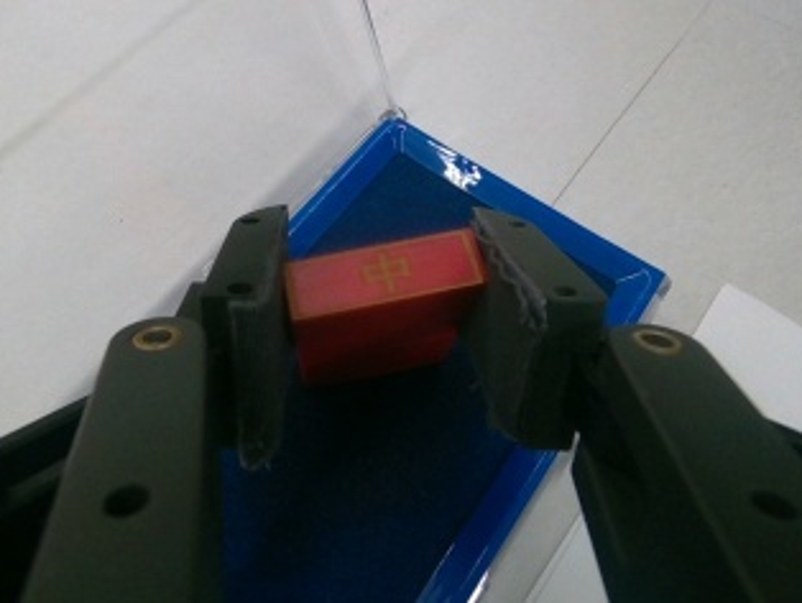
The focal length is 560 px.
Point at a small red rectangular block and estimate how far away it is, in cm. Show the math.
Pixel: (379, 292)
Endpoints: (292, 326), (482, 288)
Span in pixels = sqrt((482 - 292)^2 + (326 - 288)^2) = 194 px
Real span: about 3.5 cm
Depth = focal length * real span / span in pixels = 560 * 3.5 / 194 = 10.1 cm
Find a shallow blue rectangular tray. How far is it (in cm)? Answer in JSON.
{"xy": [619, 272], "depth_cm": 13.6}
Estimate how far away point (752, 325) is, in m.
0.146
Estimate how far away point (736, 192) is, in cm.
16.3
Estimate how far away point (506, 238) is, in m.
0.098
